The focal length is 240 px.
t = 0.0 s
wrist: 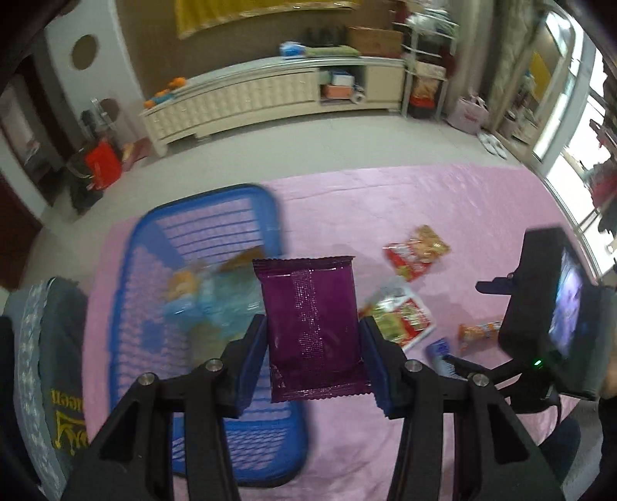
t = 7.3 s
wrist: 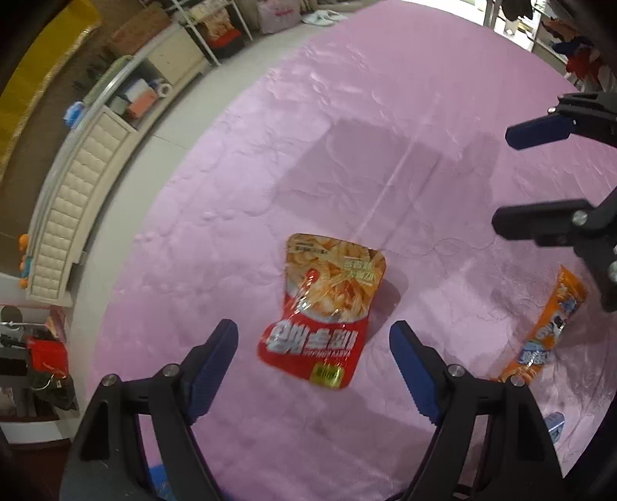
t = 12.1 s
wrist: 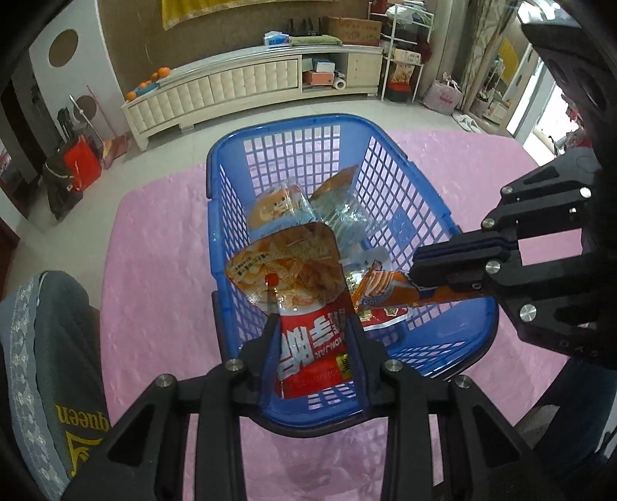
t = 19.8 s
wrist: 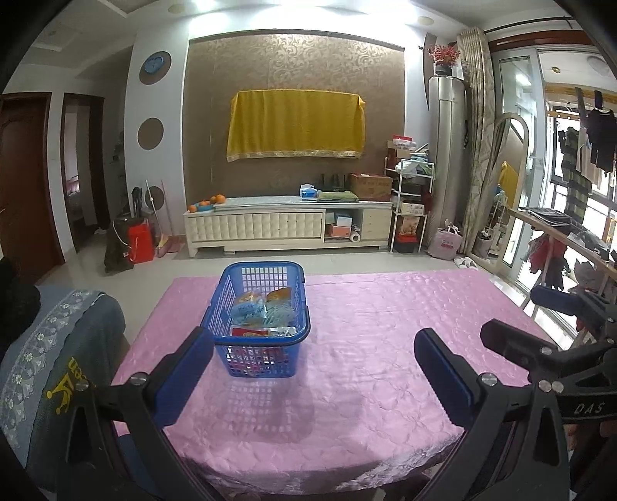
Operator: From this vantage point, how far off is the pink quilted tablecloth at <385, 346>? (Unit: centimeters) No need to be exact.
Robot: 50
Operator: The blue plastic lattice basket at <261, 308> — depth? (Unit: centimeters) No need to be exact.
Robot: 50
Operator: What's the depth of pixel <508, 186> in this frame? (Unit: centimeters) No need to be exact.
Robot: 212
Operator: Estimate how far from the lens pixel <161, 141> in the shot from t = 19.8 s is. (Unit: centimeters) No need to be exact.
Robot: 161
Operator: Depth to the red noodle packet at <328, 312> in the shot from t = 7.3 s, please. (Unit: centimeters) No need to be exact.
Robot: 14
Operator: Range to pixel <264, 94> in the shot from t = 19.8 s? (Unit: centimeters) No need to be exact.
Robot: 155
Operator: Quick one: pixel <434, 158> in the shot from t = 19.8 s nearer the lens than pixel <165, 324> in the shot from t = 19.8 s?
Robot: Nope
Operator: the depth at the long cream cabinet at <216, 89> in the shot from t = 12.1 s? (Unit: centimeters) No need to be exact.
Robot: 106
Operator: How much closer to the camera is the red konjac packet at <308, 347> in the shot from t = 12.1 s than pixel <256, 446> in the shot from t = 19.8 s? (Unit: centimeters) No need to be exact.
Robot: 15
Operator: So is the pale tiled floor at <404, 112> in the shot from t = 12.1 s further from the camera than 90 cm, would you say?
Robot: Yep
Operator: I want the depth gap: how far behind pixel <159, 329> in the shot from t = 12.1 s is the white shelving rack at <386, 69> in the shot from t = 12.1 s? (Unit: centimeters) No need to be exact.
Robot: 91
